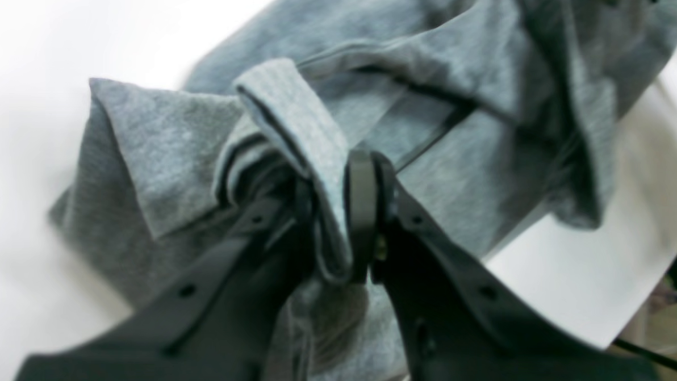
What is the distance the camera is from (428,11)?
0.172 metres

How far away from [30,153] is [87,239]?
0.065 metres

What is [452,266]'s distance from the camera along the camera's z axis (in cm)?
6.7

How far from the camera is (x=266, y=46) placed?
16.3cm

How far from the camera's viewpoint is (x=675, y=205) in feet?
0.662

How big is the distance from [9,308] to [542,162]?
0.315 meters

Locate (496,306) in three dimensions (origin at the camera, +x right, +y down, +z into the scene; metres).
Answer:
(0.029, 0.022, 0.057)

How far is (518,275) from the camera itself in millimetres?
195

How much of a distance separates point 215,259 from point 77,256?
162mm

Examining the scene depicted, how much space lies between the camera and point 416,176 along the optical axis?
0.539 ft

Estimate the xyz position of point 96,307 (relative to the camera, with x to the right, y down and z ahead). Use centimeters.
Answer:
(-13.8, 6.7, 17.6)

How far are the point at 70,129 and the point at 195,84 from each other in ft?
0.252

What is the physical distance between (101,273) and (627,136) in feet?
1.102

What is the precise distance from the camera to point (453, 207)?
0.166 meters

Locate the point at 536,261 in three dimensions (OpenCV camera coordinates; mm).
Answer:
(127, 46, 196)

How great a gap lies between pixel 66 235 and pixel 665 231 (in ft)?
1.228

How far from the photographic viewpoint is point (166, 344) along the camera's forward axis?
4.9cm

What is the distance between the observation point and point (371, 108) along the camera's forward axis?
16.3 cm
